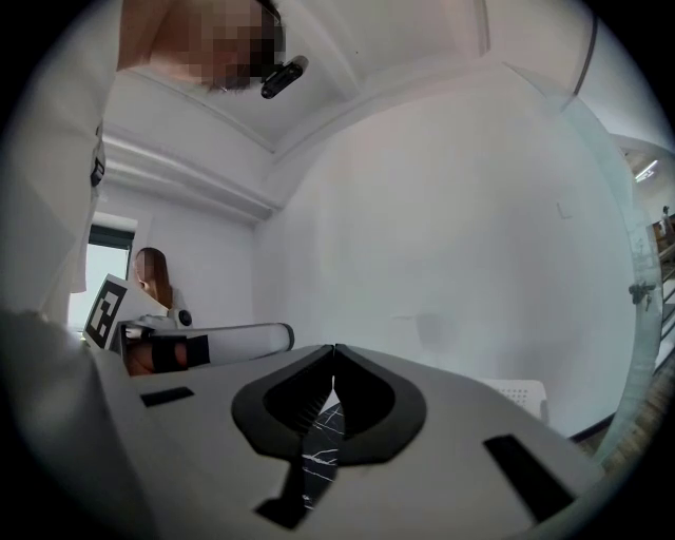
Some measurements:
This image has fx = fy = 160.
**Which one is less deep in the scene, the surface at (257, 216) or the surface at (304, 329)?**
The surface at (304, 329)

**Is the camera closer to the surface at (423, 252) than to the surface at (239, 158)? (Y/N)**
Y

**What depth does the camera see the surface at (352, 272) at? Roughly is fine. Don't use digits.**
Ninety-four centimetres

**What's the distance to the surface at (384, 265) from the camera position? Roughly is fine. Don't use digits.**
Eighty-four centimetres

